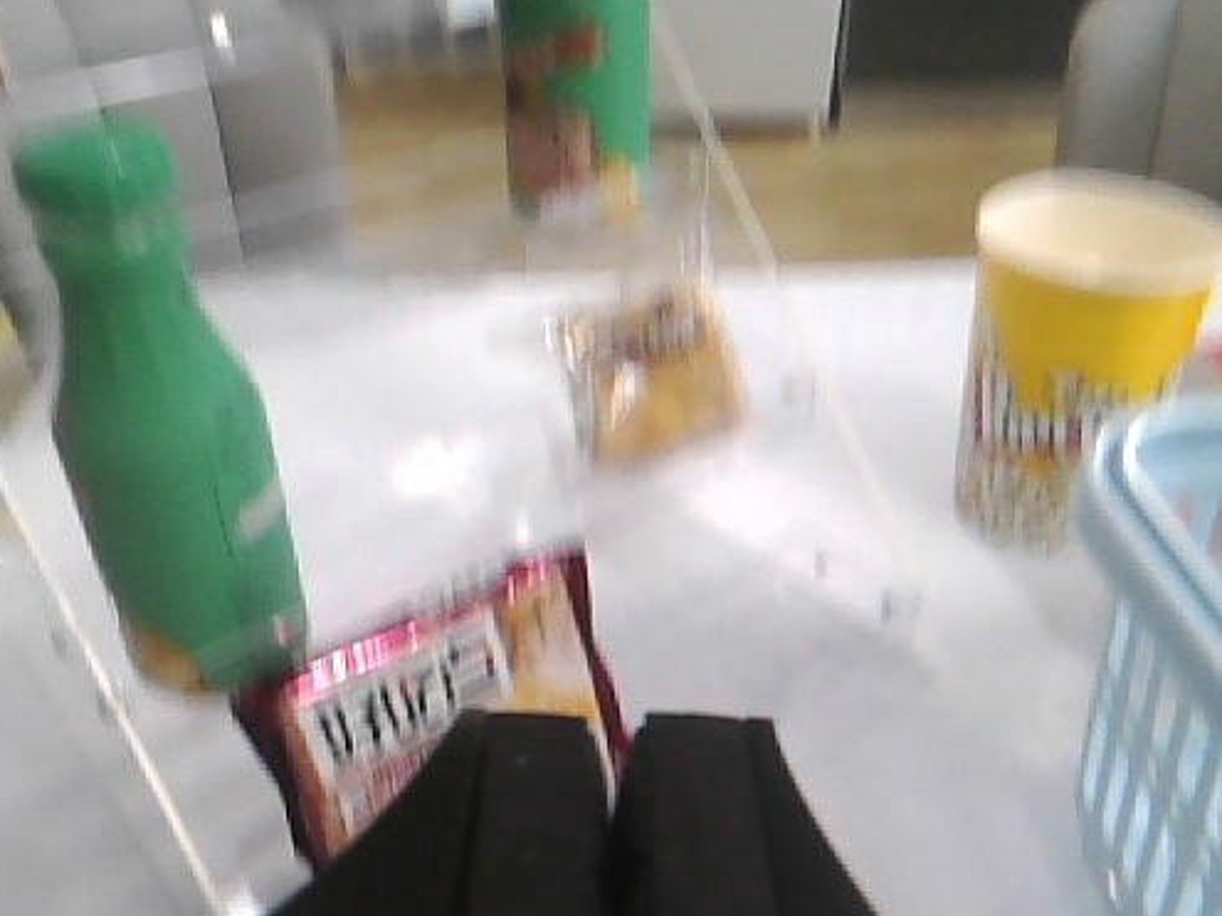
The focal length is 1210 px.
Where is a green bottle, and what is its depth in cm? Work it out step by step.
Pixel: (161, 430)
Opposite edges: (57, 128), (246, 677)
Apparent size = √((246 - 57)² + (677 - 128)²) = 581 px
True size ≈ 18.7 cm
Distance from the camera = focal length · true size / apparent size = 1210 · 18.7 / 581 = 38.9 cm
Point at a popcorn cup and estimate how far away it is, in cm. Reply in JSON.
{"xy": [1099, 265], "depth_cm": 58.3}
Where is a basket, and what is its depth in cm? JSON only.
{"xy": [1215, 635], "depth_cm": 34.2}
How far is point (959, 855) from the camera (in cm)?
50.6
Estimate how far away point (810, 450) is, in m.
0.748
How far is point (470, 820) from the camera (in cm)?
9.4
